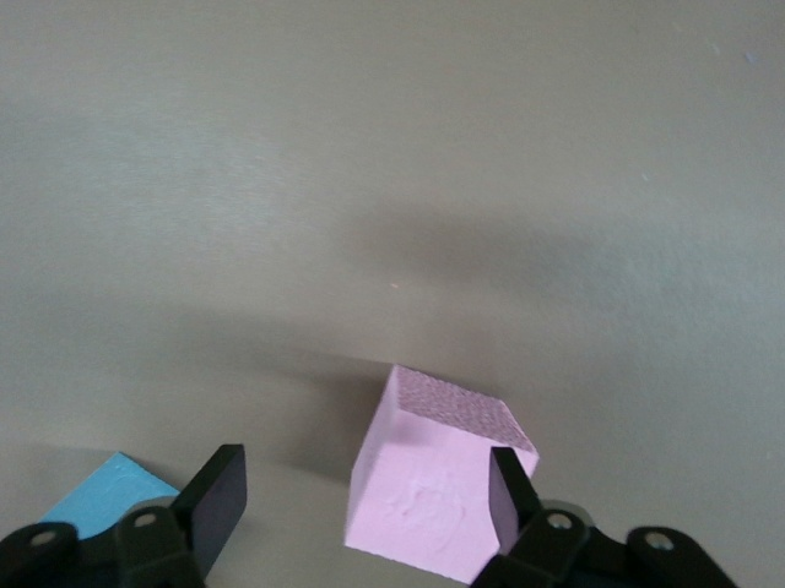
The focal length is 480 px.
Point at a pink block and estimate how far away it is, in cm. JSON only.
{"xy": [418, 493], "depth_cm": 18.8}
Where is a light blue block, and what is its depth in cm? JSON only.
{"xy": [120, 483], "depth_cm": 23.0}
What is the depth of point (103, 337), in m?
0.236
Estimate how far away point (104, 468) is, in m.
0.231
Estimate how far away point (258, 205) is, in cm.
22.7
